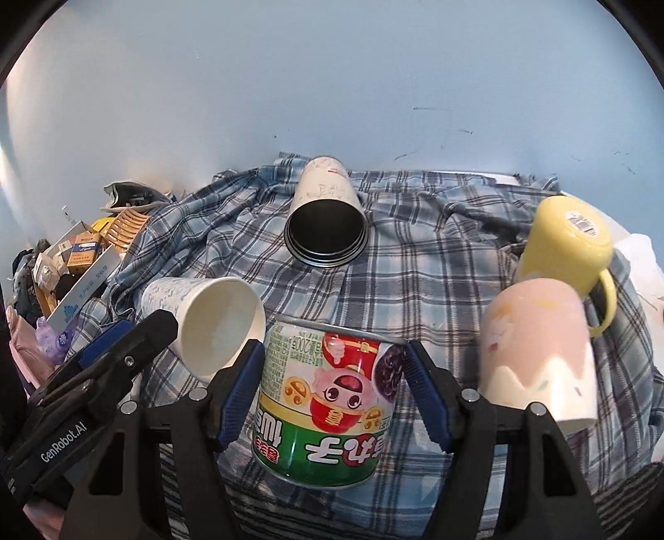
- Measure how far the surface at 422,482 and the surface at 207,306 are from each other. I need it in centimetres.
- ~19.8 cm
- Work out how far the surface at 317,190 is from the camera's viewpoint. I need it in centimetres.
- ~23.1 cm
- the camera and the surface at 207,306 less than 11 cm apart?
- no
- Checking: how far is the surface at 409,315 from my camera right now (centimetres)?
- ~20.9 cm
